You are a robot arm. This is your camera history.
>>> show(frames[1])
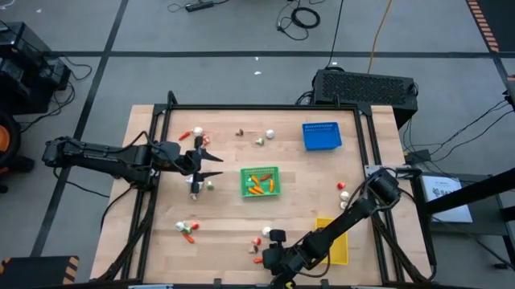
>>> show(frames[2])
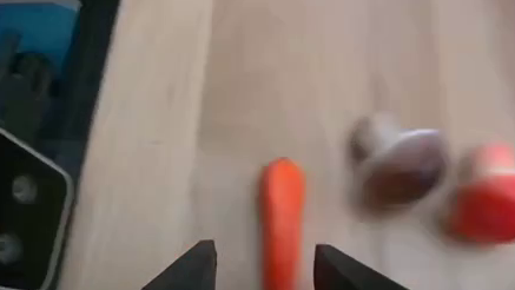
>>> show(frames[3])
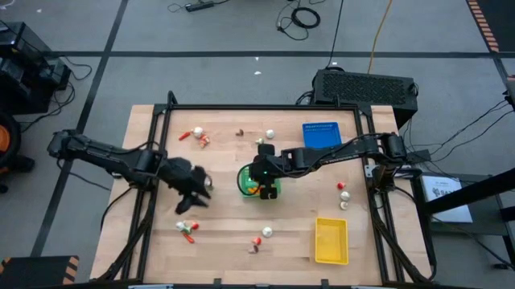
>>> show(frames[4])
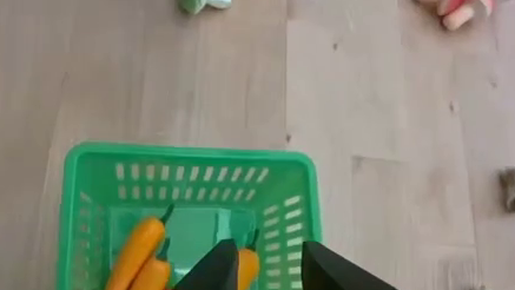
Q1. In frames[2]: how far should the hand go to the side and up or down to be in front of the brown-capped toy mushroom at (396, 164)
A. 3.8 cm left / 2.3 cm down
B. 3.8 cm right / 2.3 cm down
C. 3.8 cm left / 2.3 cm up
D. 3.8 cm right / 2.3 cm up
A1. D

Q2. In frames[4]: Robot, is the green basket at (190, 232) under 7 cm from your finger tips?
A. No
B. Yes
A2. A

